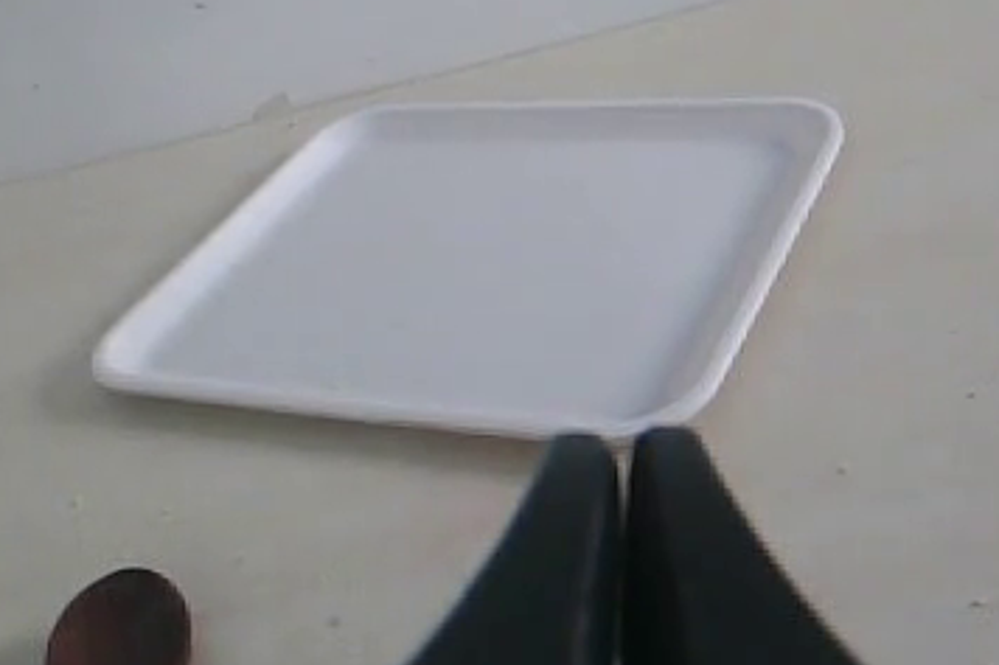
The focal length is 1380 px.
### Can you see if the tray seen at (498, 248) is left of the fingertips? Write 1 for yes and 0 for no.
1

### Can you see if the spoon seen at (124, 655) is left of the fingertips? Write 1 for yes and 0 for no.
1

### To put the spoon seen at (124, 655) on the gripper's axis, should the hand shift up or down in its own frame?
down

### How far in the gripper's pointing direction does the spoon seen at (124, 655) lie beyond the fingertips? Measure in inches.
8.5 in

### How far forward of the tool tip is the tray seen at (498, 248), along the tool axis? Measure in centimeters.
39.5 cm

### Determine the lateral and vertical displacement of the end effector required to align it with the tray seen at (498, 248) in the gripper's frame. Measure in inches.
1.8 in left, 5.9 in down

